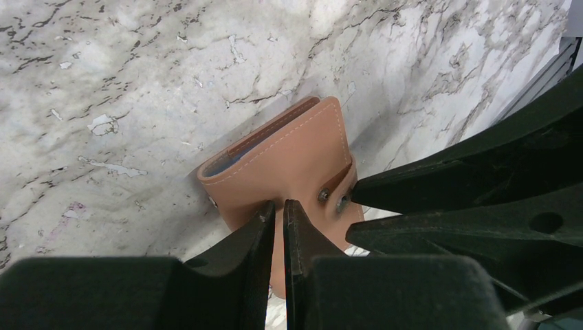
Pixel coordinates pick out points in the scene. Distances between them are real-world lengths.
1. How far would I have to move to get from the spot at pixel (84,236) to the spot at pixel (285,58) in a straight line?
Looks like 11.3 cm.
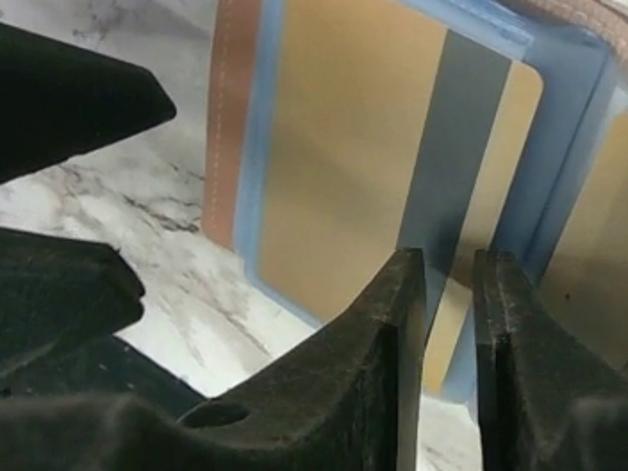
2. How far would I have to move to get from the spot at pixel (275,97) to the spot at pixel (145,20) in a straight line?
Looks like 5.4 cm.
